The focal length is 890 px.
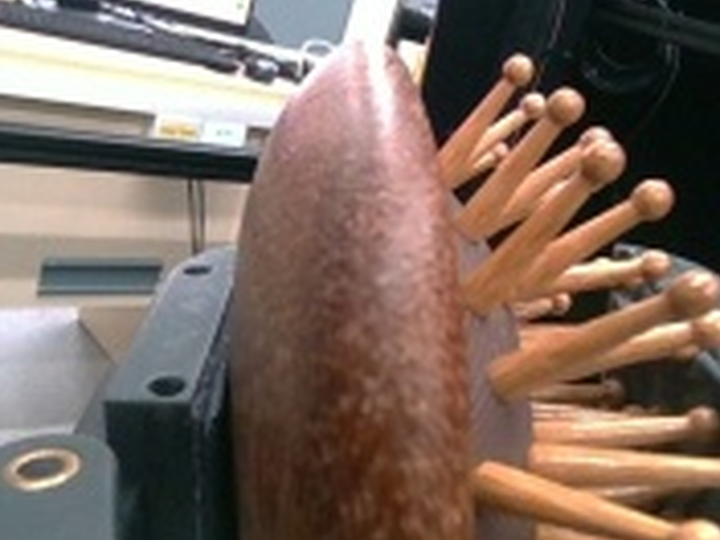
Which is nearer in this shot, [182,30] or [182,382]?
[182,382]

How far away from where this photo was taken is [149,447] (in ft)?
0.274

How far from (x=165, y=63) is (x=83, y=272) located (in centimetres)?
37.3

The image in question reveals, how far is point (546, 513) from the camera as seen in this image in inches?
3.31

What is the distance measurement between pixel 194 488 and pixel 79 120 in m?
1.286

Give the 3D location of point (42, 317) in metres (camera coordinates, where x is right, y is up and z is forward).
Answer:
(-0.740, -0.109, 2.054)

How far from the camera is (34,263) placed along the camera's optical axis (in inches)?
55.13

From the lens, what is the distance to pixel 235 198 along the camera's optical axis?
60.38 inches

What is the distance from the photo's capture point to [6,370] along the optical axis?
1.810 meters

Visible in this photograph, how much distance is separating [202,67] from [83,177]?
29.8 centimetres

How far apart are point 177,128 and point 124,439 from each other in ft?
4.374

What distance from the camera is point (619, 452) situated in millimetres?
96

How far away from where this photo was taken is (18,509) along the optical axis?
0.231 feet

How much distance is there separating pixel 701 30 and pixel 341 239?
1.315 metres

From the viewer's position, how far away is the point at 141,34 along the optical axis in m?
1.528

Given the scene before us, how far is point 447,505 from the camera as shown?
0.070m

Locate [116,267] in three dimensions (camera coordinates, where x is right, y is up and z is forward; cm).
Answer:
(-41.0, 0.4, 148.6)

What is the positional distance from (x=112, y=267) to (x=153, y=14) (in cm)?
49.8

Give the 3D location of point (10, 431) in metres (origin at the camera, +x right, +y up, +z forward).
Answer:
(-0.648, -0.299, 1.629)
